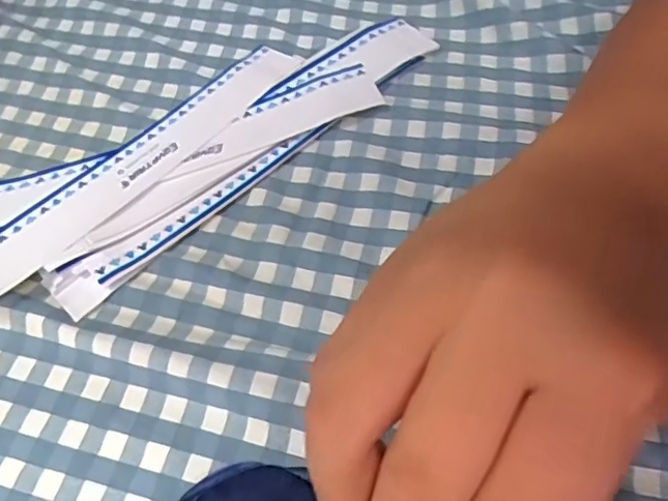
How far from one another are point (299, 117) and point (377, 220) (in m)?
0.07

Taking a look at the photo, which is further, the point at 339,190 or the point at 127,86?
the point at 127,86

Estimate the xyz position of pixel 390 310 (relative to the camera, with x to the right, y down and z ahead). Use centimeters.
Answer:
(1.4, 1.5, 14.7)

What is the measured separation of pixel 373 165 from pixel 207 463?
0.16 m

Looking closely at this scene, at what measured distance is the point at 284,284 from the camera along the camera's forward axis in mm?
269

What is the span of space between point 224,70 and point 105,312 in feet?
0.52

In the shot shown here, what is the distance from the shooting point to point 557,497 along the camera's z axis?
12.7cm

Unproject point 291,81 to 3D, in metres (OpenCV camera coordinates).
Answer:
(-0.024, -0.094, 0.326)

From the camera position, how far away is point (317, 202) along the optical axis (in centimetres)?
29.2

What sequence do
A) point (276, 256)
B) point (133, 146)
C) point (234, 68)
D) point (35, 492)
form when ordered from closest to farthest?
point (35, 492)
point (276, 256)
point (133, 146)
point (234, 68)

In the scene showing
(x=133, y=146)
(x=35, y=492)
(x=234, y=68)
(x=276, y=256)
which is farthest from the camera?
(x=234, y=68)

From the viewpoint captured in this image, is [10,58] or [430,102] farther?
[10,58]

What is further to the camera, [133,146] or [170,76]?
[170,76]

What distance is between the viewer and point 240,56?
0.35 meters

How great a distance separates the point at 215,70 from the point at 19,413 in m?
0.21

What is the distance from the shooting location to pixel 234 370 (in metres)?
0.24

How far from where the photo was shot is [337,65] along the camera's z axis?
32.9 centimetres

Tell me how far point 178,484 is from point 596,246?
175 mm

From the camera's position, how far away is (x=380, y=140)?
1.017 feet

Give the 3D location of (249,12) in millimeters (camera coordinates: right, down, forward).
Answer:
(-53, -150, 369)

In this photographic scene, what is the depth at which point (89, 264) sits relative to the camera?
0.889 feet

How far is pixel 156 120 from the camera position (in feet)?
1.07

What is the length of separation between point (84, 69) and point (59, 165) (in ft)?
0.25
